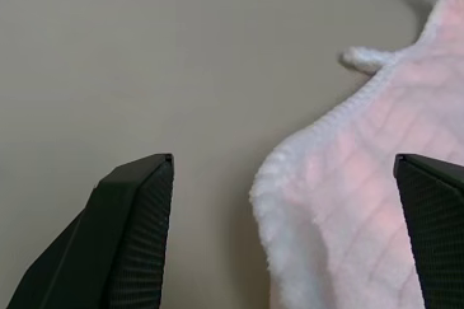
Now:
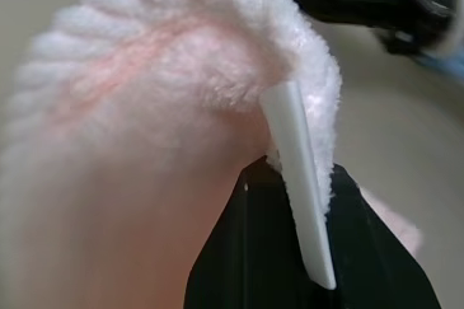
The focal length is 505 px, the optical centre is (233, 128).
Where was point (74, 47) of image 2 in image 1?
moved
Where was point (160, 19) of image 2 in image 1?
moved
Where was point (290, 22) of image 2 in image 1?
moved
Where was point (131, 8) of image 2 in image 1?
moved
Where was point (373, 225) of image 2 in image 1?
on the gripper
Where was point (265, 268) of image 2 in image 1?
on the gripper
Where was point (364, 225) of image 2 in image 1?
on the gripper
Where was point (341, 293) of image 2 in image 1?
on the gripper
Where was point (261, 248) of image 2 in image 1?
on the gripper
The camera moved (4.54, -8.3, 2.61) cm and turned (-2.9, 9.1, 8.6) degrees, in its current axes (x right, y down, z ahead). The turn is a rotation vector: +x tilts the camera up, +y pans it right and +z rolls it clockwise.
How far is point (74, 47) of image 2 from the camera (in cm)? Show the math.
Same point in image 1: it moved, so can't triangulate
Depth by eye ≈ 10.6 cm
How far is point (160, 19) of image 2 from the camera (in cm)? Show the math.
Same point in image 1: it moved, so can't triangulate
Depth by eye ≈ 9.9 cm
